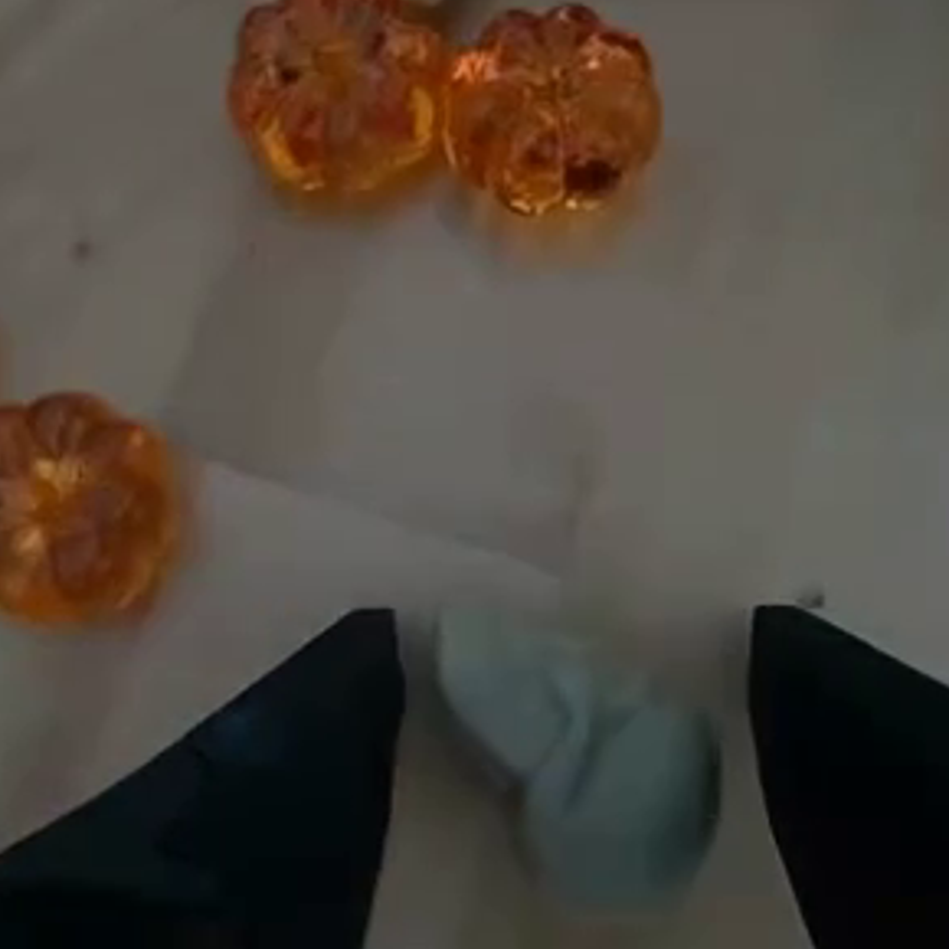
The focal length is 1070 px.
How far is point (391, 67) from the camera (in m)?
0.106
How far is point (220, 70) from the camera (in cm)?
11.7
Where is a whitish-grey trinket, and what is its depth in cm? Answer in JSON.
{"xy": [577, 751], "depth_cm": 10.0}
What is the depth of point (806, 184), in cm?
11.5
